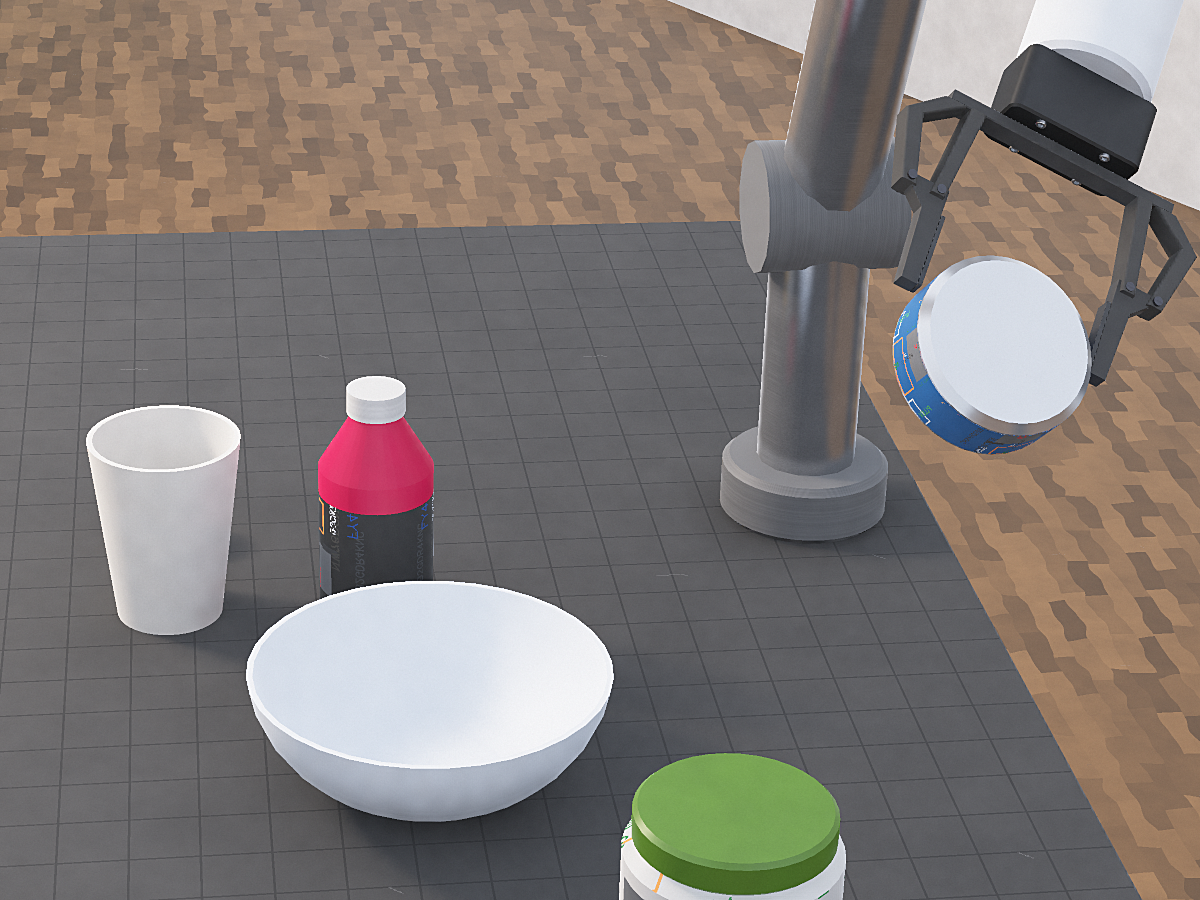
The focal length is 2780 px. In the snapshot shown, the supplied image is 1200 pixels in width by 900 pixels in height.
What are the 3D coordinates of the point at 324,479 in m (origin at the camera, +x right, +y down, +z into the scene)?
(-0.141, 0.015, 1.424)

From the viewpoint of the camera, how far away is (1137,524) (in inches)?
122.92

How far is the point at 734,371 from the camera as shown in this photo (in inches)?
70.73

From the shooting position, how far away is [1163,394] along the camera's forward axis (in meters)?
3.440

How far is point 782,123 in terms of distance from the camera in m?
4.298

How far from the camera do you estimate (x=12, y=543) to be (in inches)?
61.20

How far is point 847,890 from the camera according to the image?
1.281 meters

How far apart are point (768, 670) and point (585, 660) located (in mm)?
131

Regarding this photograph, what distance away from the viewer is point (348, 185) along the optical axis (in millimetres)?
3994

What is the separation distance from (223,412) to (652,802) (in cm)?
68.2

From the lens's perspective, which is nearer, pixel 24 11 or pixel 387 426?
pixel 387 426

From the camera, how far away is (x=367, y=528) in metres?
1.420

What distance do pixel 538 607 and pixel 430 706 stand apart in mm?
74

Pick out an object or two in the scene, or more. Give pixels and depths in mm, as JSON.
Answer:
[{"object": "can", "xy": [991, 355], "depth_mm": 1221}, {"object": "cup", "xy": [166, 512], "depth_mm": 1427}]

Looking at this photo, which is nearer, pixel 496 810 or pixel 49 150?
pixel 496 810

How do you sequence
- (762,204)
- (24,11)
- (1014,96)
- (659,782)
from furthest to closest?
(24,11) > (762,204) > (1014,96) > (659,782)

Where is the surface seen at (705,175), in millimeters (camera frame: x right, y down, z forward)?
(155, -403, 4080)

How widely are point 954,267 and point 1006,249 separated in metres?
2.663
